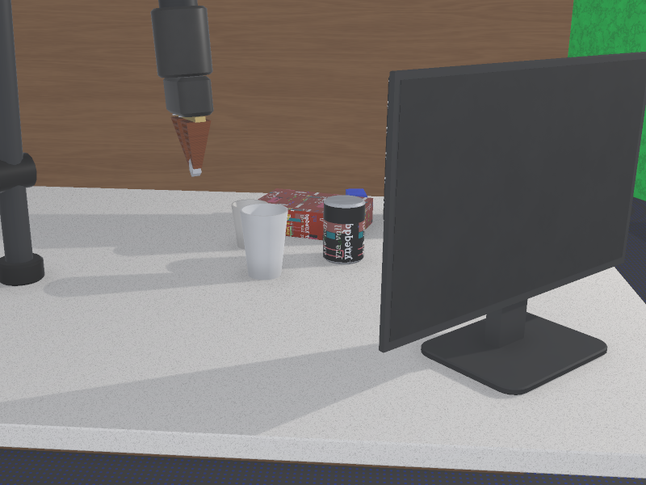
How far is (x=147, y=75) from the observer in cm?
194.9

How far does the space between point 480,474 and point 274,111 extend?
1144mm

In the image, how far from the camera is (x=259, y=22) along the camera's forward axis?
6.211ft

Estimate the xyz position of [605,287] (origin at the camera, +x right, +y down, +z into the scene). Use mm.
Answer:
(470, 75, 1327)

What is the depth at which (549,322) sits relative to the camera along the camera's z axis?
115.8cm

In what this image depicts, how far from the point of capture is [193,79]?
884 millimetres

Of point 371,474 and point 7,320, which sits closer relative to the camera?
point 7,320

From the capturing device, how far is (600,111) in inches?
42.19

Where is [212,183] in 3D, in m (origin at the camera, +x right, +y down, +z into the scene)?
(-0.280, -0.149, 2.023)

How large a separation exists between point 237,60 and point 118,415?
119.6 cm

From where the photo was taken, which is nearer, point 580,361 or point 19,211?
point 580,361

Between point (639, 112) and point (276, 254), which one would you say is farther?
point (276, 254)

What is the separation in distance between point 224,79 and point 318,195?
0.467 m

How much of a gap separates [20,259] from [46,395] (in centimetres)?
40.8

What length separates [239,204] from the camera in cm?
150.9

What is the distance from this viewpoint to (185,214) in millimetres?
1708

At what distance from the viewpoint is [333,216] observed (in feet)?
4.568
